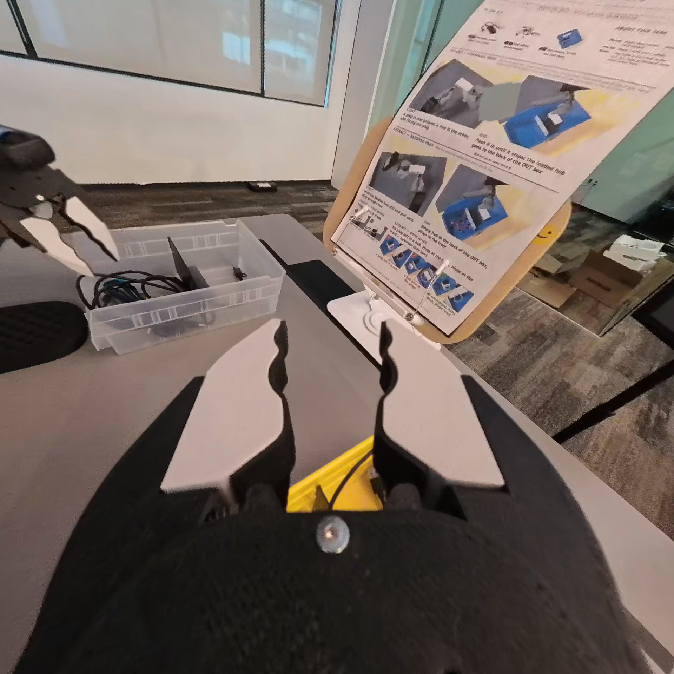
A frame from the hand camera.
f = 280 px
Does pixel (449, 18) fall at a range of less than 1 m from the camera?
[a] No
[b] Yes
[a] No
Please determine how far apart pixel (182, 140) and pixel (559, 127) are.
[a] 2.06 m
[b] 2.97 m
[b] 2.97 m
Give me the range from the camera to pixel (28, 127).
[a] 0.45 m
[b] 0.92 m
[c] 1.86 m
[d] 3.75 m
[c] 1.86 m
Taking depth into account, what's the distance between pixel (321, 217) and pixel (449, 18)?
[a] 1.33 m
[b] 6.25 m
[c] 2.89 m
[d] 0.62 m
[c] 2.89 m
